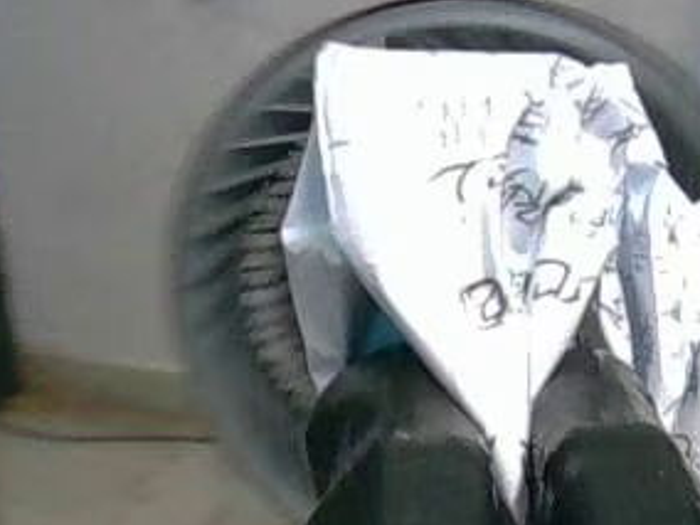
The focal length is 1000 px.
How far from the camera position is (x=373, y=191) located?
0.288ft

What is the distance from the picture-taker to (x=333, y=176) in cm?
9.1

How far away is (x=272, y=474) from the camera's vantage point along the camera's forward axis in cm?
45.2

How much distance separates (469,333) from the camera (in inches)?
3.19

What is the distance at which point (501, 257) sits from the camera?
0.09m

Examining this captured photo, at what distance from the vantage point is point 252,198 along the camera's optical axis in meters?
0.42

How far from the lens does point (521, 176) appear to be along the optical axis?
92 mm

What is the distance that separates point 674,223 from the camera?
0.353ft

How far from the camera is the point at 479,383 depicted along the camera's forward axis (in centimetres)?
7.8

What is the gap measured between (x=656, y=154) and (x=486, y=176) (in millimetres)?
27

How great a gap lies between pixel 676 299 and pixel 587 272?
22mm

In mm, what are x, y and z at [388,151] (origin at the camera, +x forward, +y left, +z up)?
(91, -4, 10)

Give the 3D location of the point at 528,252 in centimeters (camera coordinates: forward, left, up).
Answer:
(8.8, -1.6, 0.1)

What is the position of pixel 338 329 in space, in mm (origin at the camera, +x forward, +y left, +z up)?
(93, 1, -6)
